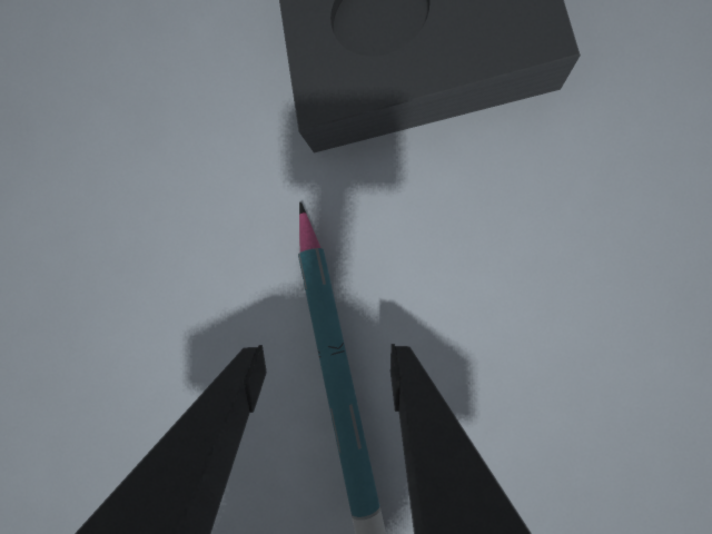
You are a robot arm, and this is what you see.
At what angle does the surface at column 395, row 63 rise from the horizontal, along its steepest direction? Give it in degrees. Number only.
0
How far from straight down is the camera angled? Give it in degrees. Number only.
14
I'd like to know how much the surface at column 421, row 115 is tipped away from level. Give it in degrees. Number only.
90
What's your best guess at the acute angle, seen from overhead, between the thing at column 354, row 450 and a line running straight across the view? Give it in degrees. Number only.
77
